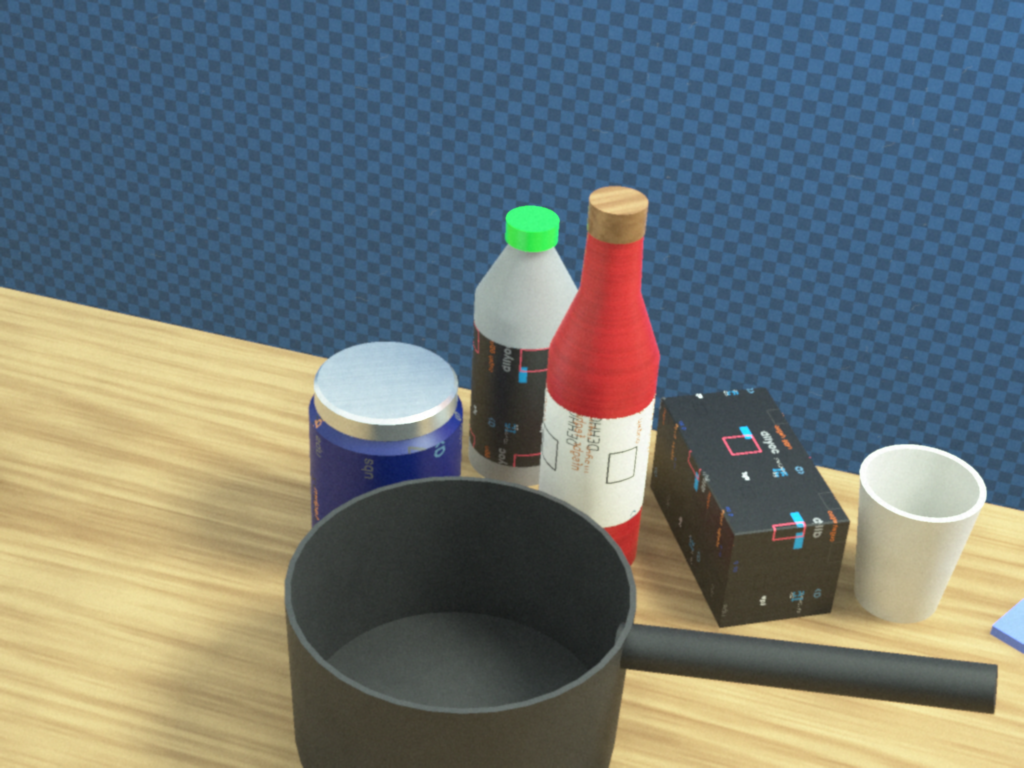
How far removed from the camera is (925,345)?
53.87 inches

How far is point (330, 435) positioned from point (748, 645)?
26.2 cm

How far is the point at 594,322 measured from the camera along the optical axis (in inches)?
33.93

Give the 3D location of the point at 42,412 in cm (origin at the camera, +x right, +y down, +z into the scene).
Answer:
(-30.0, 1.8, 105.6)

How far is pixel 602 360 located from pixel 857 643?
0.22 meters

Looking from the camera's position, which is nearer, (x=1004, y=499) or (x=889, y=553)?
(x=889, y=553)

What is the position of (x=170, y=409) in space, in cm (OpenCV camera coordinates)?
(-22.0, 1.6, 106.5)

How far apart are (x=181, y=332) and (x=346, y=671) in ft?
1.16

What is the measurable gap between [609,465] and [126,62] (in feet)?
2.48

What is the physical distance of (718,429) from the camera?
95.8cm

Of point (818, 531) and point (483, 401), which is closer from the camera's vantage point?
point (818, 531)

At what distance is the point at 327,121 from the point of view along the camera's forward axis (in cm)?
142.6

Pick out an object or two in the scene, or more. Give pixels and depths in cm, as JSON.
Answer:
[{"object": "box", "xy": [747, 507], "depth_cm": 90.0}, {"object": "cup", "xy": [906, 544], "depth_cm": 89.0}]

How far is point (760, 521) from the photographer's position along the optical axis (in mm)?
890

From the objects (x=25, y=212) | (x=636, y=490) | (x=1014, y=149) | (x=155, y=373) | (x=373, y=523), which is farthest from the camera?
(x=25, y=212)

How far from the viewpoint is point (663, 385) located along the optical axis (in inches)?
57.81

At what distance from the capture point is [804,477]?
92.4 centimetres

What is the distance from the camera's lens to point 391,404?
2.905 feet
